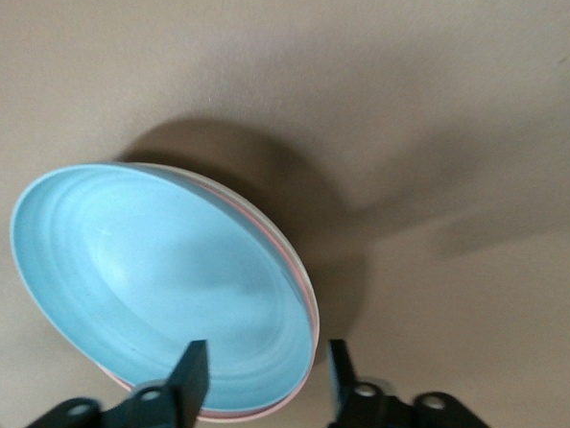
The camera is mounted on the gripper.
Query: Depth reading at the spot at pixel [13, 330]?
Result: 31.8 centimetres.
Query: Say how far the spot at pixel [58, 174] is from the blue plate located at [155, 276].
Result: 8.8 centimetres.
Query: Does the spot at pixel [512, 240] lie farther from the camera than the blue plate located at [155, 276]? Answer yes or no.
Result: No.
